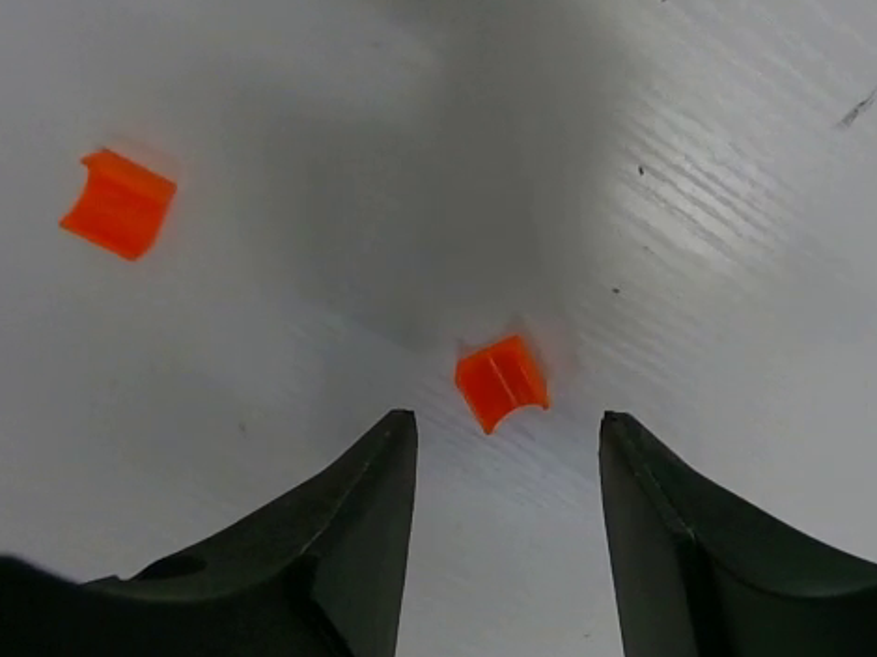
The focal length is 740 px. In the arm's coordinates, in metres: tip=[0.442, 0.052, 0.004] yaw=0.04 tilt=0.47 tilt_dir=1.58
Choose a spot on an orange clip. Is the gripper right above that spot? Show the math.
Orange clip: pixel (122, 206)
Where the gripper would land: (505, 388)
Gap right in the picture ~ -0.077 m
Gap up in the picture ~ 0.043 m
Picture right, in the arm's axes = (cos(yaw), sin(yaw)) = (cos(0.04), sin(0.04)) = (0.999, 0.040)
Picture up, in the arm's axes = (-sin(yaw), cos(yaw)) = (-0.040, 0.999)
Move = gap right * picture right + gap up * picture up = -0.077 * (0.999, 0.040) + 0.043 * (-0.040, 0.999) = (-0.079, 0.040) m
Goal = tip + move = (0.442, 0.052) + (-0.079, 0.040) = (0.363, 0.092) m
Distance to move = sqrt((-0.079)**2 + 0.040**2) = 0.089 m
Lined up (within 0.02 m)? 0.089 >= 0.02, so no
